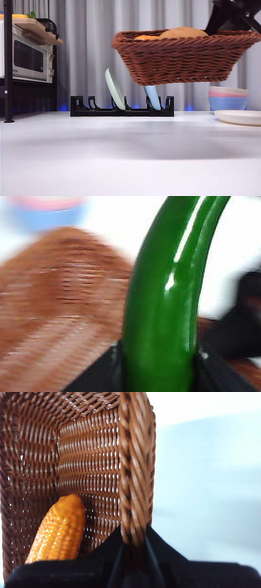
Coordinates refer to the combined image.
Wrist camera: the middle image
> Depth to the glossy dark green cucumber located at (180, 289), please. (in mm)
The glossy dark green cucumber located at (180, 289) sits about 115 mm away.
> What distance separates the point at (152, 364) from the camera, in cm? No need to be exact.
That's 11 cm.
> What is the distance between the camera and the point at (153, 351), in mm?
Depth: 112 mm.
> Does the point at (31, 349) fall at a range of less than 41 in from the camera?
Yep
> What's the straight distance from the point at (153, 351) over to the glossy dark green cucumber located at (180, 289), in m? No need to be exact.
That's roughly 0.02 m.
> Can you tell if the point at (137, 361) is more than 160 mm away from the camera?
Nope
